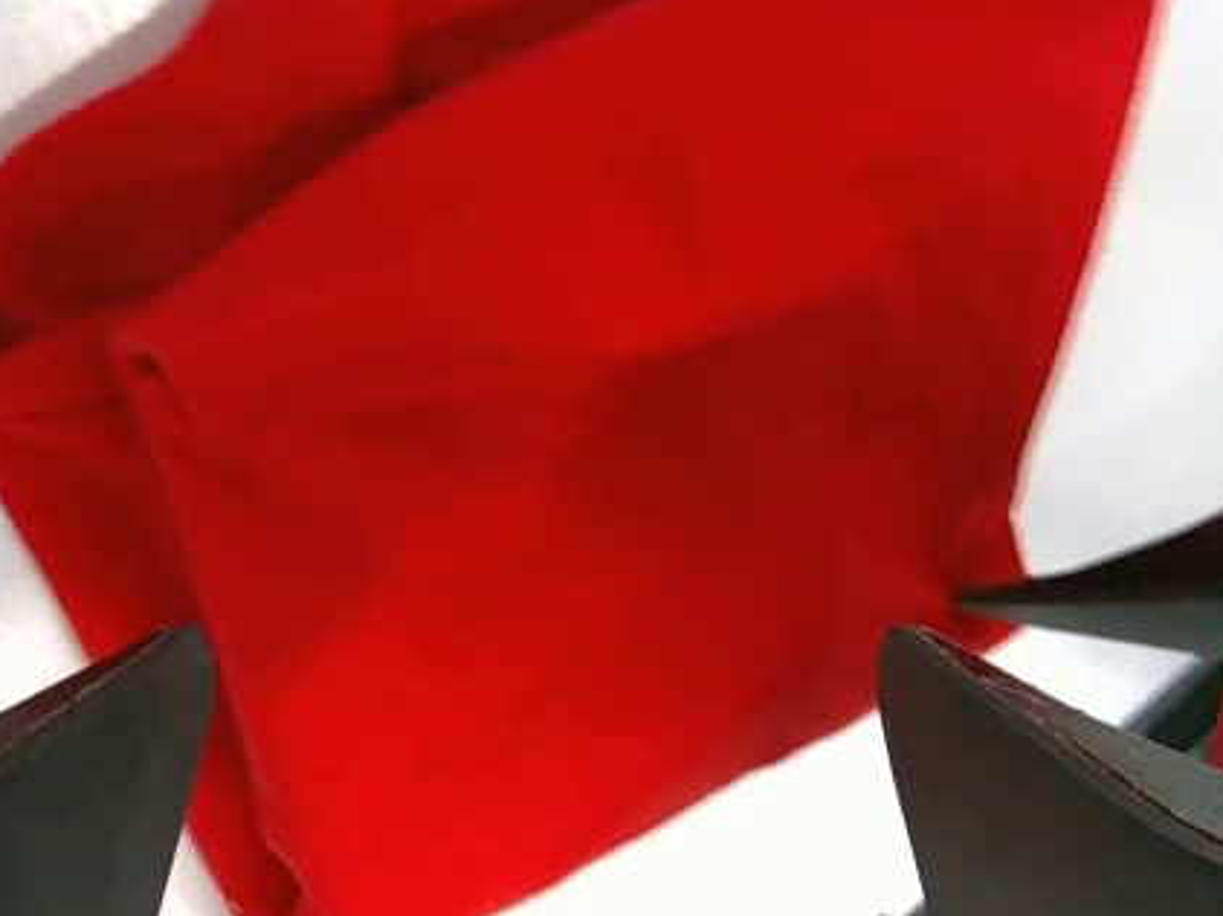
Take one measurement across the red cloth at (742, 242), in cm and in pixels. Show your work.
Actual span ≈ 24.2 cm
Opposite edges: (69, 610), (1148, 22)
Span in pixels = √((1148 - 69)² + (610 - 22)²) = 1229 px
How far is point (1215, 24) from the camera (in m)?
0.317
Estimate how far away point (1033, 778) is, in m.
0.102
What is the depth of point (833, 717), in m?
0.294
